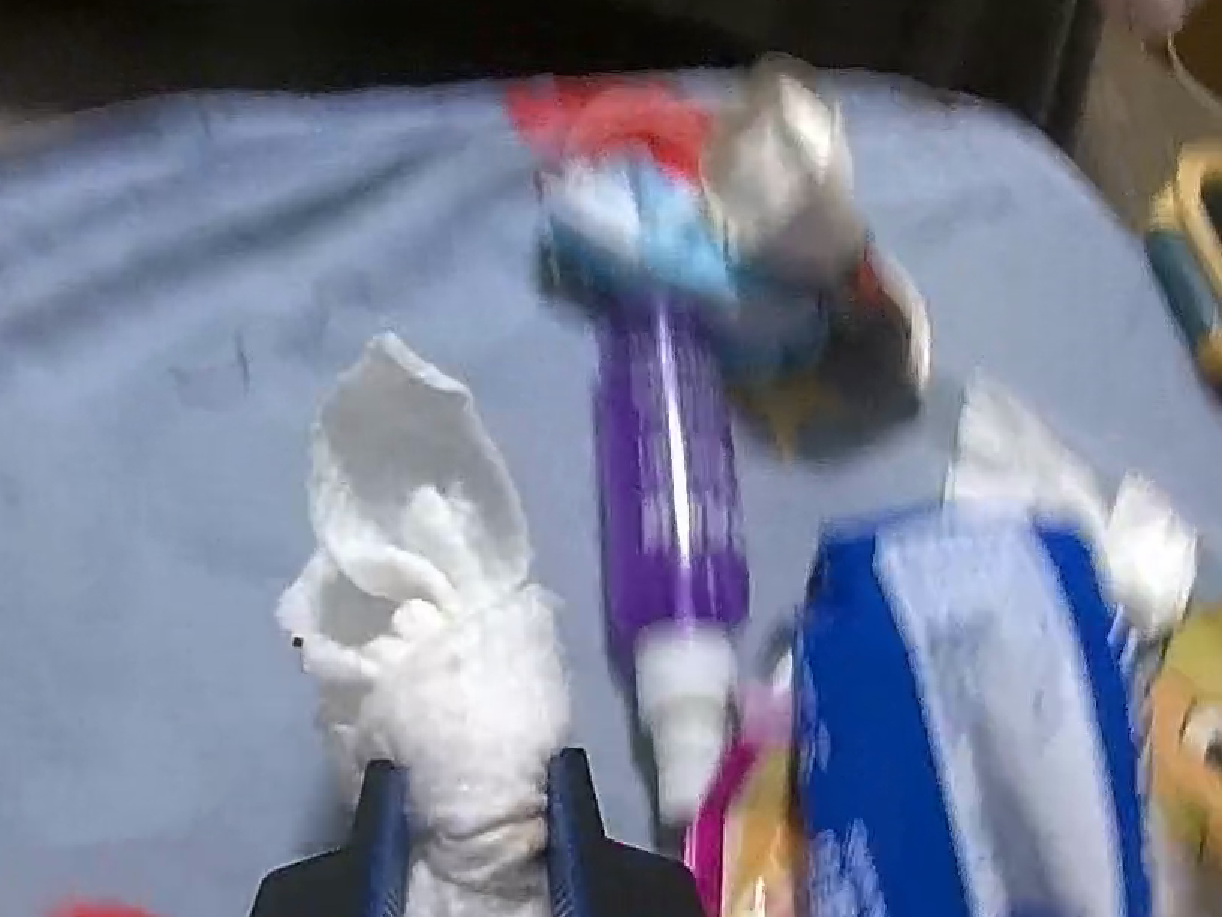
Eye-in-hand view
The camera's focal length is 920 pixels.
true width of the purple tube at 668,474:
3.2 centimeters
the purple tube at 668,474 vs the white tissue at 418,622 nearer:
the white tissue
